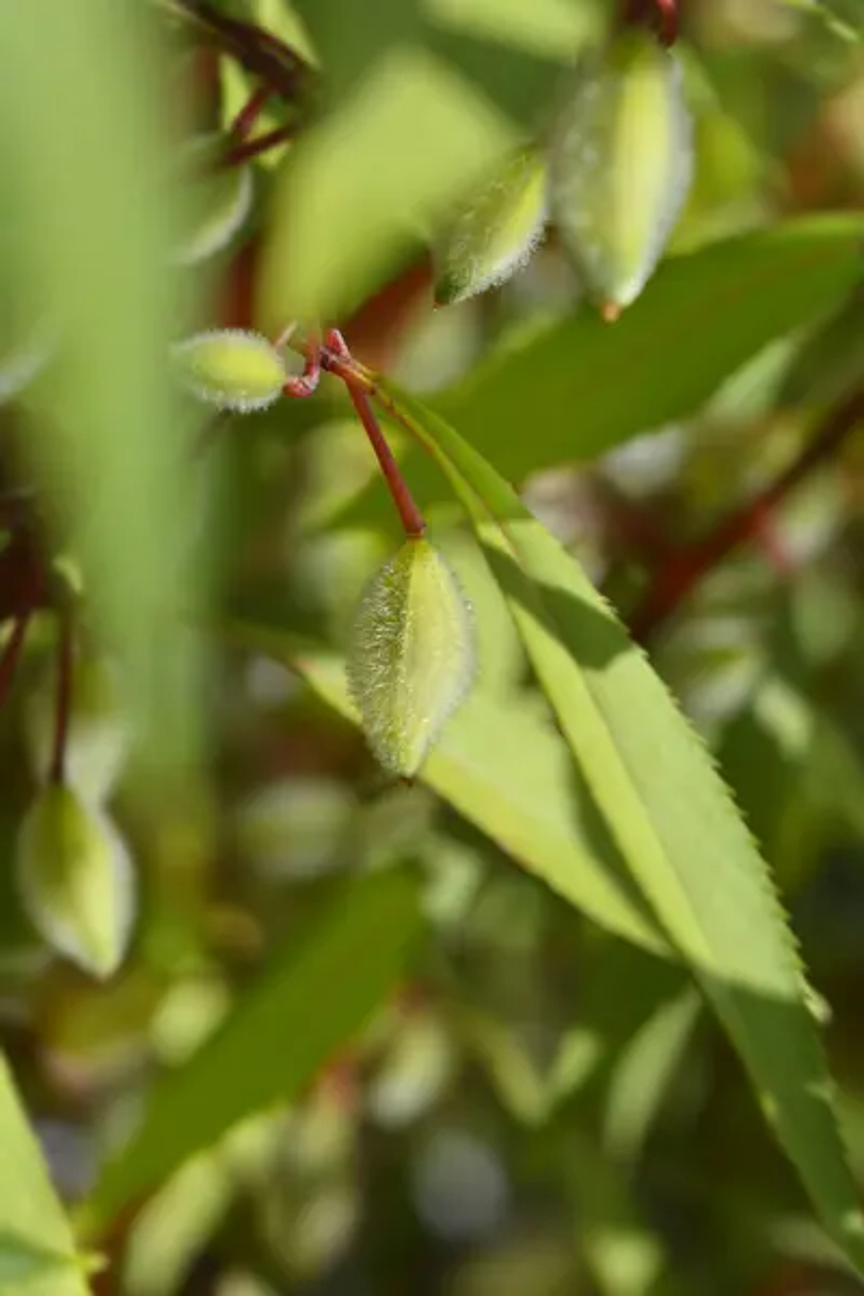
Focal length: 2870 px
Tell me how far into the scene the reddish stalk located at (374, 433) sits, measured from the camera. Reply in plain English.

The reddish stalk located at (374, 433) sits about 17.5cm away.

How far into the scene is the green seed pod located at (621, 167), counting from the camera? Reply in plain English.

The green seed pod located at (621, 167) sits about 16.8cm away.

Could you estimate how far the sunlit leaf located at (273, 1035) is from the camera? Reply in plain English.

24.0cm from the camera.

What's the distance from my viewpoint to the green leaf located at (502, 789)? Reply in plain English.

Estimated at 21.4cm.

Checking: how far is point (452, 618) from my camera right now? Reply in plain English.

It's about 18.1cm away.

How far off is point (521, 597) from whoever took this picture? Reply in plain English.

Roughly 18.6cm.

